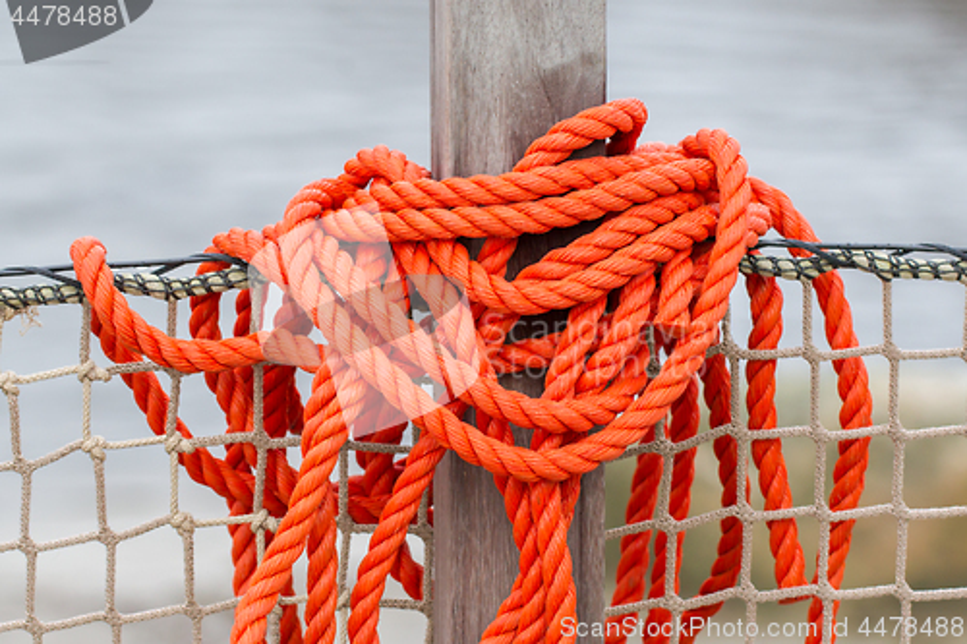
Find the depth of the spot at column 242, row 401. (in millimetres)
891 millimetres.

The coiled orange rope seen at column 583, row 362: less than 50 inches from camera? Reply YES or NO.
YES.

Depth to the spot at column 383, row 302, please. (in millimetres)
789 millimetres.

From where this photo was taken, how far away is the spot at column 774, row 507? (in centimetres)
89.6 centimetres.

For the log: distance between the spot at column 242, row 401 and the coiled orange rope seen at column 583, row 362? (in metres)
0.252 metres.

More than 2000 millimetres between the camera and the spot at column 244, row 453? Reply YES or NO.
NO.

